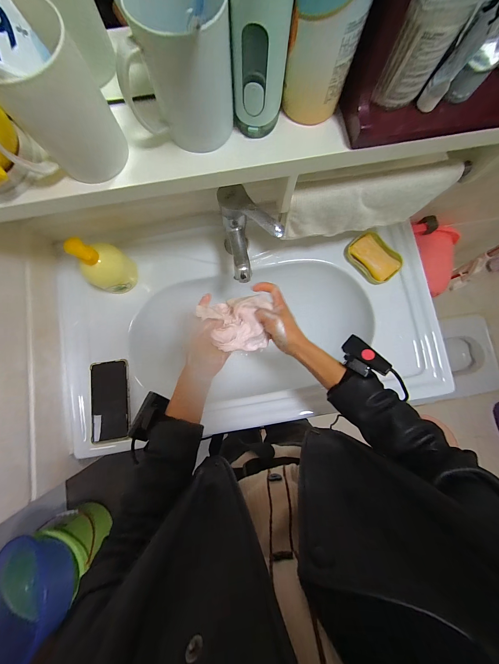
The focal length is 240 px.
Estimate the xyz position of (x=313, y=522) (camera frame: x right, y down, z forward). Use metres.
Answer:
(0.055, 0.163, 0.210)

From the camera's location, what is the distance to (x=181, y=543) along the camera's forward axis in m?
0.218

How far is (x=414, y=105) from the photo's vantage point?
0.892ft

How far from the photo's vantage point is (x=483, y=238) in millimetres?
919

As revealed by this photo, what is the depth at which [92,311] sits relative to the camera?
0.546 meters

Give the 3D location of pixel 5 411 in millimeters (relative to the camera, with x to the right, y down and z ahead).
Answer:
(-381, 124, 383)

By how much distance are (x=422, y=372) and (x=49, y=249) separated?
835mm

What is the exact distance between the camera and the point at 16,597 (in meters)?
0.888

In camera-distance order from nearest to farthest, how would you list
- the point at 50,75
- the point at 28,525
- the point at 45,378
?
1. the point at 50,75
2. the point at 45,378
3. the point at 28,525

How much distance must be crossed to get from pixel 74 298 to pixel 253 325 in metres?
0.407

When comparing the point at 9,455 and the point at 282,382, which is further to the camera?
the point at 282,382

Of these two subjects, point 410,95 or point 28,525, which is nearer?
point 410,95

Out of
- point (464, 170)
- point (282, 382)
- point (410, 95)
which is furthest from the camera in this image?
point (282, 382)

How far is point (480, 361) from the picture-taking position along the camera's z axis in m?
1.347

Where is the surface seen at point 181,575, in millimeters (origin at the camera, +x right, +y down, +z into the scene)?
(-52, 187, 188)

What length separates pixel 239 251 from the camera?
0.435 m

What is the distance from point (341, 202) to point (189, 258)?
1.171ft

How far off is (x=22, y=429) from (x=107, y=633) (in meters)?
0.380

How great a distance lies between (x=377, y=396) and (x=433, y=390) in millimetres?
287

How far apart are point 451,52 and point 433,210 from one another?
0.579 m

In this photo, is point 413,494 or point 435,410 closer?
point 413,494

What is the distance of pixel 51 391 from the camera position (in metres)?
0.479

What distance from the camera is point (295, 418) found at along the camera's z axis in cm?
51.8
